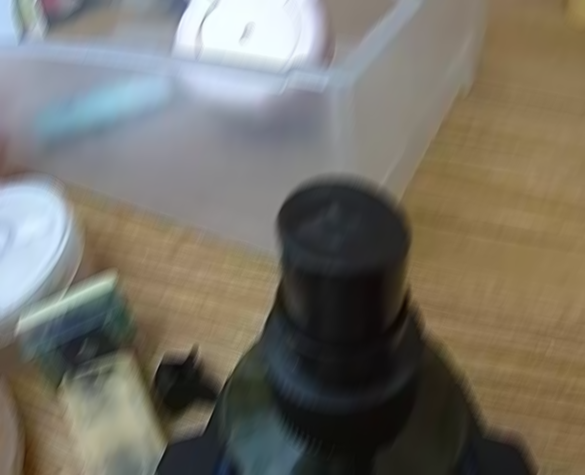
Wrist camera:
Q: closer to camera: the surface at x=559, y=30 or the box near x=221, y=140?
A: box near x=221, y=140
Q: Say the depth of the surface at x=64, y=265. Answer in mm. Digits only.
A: 150
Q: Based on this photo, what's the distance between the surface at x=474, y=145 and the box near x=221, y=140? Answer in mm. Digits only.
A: 120
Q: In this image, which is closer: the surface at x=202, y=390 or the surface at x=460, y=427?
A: surface at x=460, y=427
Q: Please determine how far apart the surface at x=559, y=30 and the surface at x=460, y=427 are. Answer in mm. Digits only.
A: 301
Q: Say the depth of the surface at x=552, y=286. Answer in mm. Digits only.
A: 157
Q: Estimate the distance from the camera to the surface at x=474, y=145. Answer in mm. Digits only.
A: 211
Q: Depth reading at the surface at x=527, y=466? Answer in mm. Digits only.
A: 78
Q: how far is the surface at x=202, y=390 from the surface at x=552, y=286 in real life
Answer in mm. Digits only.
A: 113
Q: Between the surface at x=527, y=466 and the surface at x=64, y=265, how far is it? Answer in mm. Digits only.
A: 134
